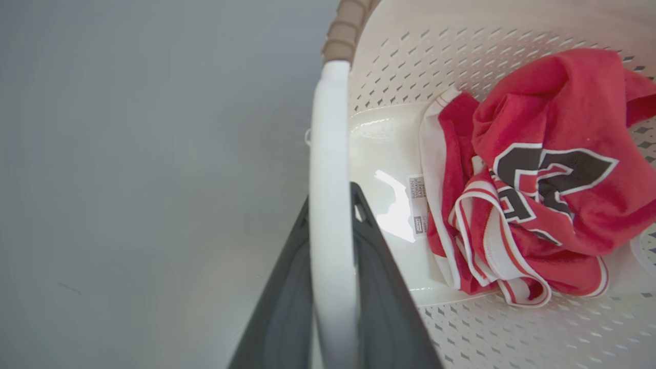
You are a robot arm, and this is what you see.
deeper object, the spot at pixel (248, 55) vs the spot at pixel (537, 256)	The spot at pixel (248, 55)
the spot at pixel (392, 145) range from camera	235 millimetres
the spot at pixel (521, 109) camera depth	155 millimetres
